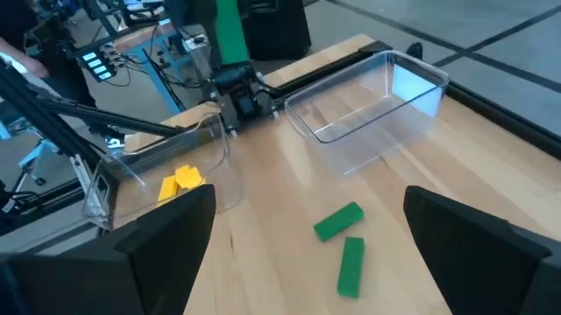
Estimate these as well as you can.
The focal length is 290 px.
quick q: pixel (x=63, y=169) under 100 centimeters from the cam?

no

quick q: pixel (x=335, y=212) under 100 centimeters from the cam?

yes

quick q: pixel (x=454, y=129) under 80 centimeters from the cam?

yes

quick q: pixel (x=401, y=42) under 100 centimeters from the cam?

no

quick q: pixel (x=100, y=13) under 81 centimeters from the cam?

no

quick q: pixel (x=113, y=103) under 400 centimeters from the cam?

yes

distance camera pixel (x=409, y=80)
I need it in cm. No need to be exact.

51 centimeters

Find the distance between pixel (x=401, y=42) and pixel (x=113, y=103). I need it in cm. No need to be exact.

242 centimeters

